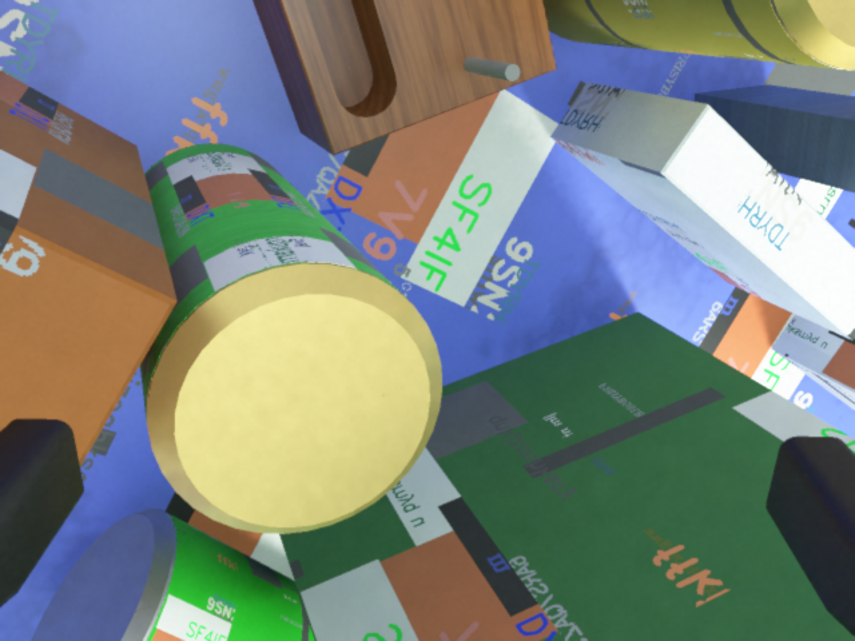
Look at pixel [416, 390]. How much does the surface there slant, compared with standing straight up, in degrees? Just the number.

90

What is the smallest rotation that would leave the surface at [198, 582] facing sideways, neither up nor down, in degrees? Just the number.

25

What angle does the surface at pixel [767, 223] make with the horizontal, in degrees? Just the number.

0

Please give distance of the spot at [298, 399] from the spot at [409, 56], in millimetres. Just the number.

117

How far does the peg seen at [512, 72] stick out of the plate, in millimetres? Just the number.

27

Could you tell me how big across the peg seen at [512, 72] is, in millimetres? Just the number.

4

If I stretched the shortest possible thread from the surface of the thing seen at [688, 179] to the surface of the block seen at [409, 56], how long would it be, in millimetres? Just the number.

33

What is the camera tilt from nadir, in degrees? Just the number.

30

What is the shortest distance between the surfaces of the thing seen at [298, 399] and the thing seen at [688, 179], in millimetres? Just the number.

93

